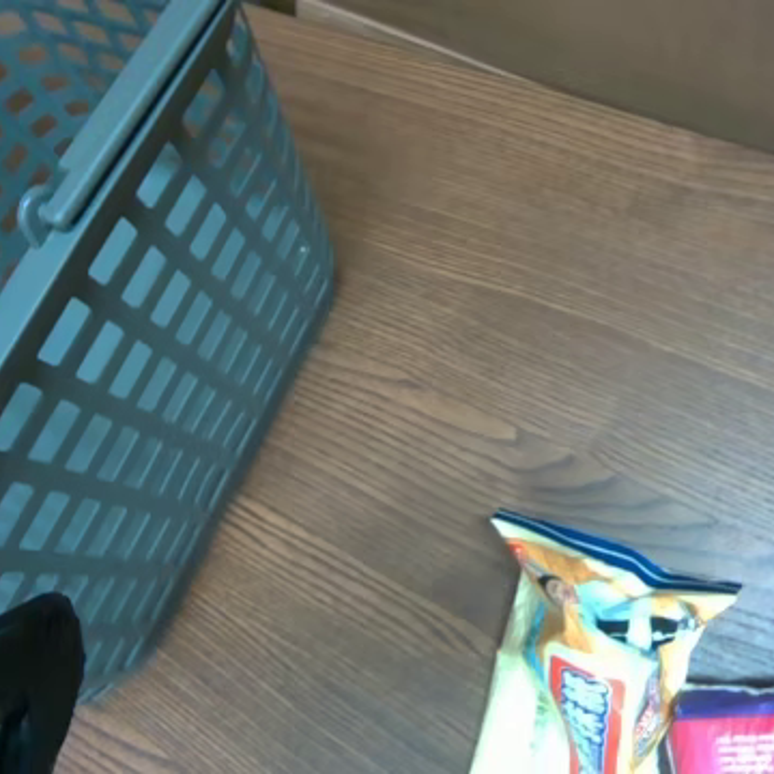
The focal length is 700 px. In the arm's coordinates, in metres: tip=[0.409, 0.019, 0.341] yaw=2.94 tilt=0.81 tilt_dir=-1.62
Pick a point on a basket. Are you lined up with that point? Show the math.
Basket: at (37, 250)
Going straight down, the gripper lands at: (518, 634)
Offset right in the image ≈ -0.142 m
Offset up in the image ≈ 0.117 m
Image right, in the arm's axes = (cos(yaw), sin(yaw)) = (cos(2.94), sin(2.94)) = (-0.980, 0.200)
Image up, in the arm's axes = (-sin(yaw), cos(yaw)) = (-0.200, -0.980)
Move = offset right × image right + offset up × image up = -0.142 × (-0.980, 0.200) + 0.117 × (-0.200, -0.980) = (0.116, -0.143) m
Target = tip + move = (0.409, 0.019) + (0.116, -0.143) = (0.525, -0.124) m
Distance to move = √(0.116² + (-0.143)²) = 0.184 m
Lined up (within 0.02 m)? 0.184 ≥ 0.02, so no
